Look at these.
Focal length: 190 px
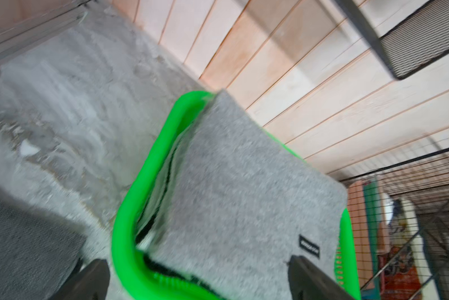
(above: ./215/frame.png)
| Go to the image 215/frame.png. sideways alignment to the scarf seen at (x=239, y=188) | Right by 5.1 cm. |
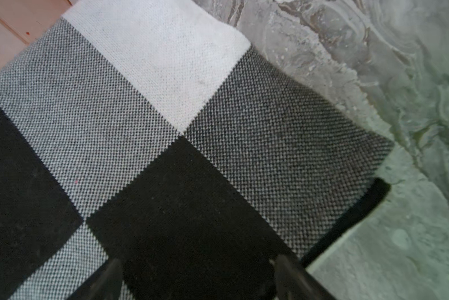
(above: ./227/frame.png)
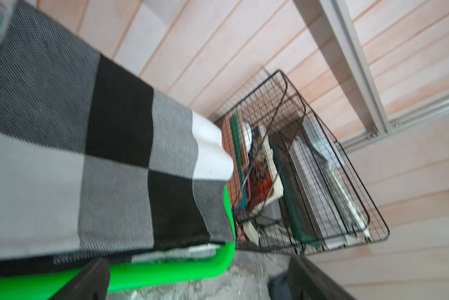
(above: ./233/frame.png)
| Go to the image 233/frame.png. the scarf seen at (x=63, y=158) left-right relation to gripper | Left. |
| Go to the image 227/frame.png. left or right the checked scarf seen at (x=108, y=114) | Left. |
